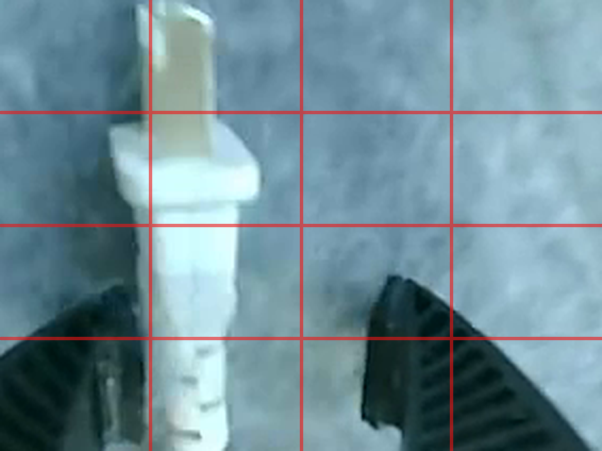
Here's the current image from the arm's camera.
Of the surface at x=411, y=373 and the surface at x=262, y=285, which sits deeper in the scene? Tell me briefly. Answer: The surface at x=262, y=285 lies farther out.
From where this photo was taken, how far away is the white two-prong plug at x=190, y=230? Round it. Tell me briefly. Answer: 4 inches.
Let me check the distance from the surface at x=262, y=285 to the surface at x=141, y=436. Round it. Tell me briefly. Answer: Straight line: 1 inch.
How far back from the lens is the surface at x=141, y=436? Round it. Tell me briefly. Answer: Estimated at 5 inches.
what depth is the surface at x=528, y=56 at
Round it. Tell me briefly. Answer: 5 inches or so.
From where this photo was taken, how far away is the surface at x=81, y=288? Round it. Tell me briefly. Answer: That's 5 inches.
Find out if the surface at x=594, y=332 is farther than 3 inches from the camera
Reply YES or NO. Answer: YES.
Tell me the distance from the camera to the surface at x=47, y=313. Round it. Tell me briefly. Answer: The camera is 5 inches from the surface at x=47, y=313.
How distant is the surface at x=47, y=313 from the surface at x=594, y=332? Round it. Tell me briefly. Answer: approx 3 inches
